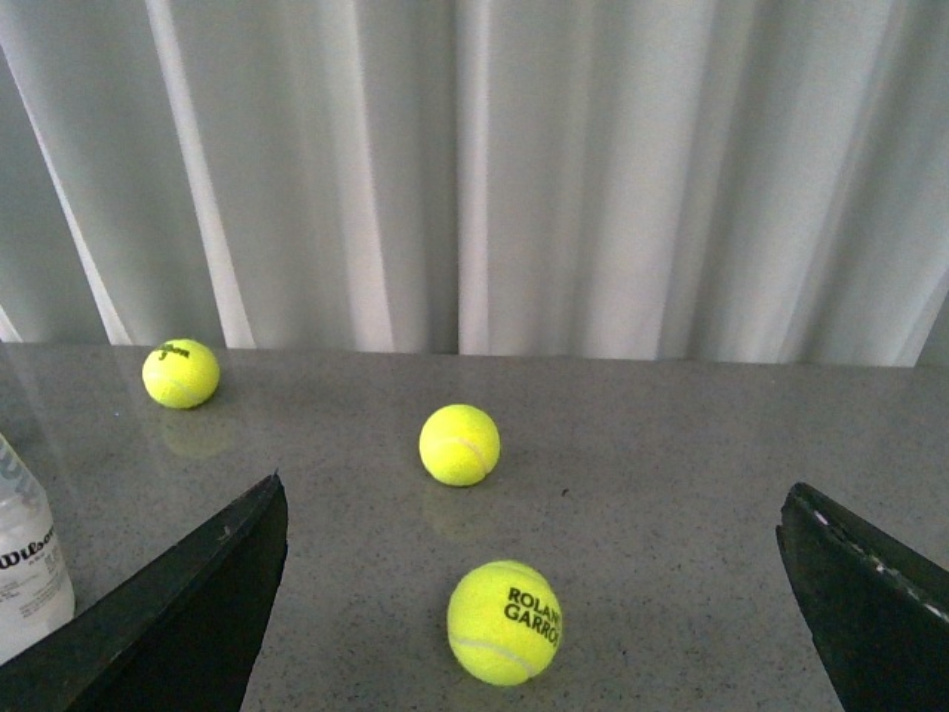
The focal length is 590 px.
[request] How far off are the gripper fingertips from the ball seen at <506, 622>? I need it in millimeters. Return JSON.
[reply] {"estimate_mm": 258}
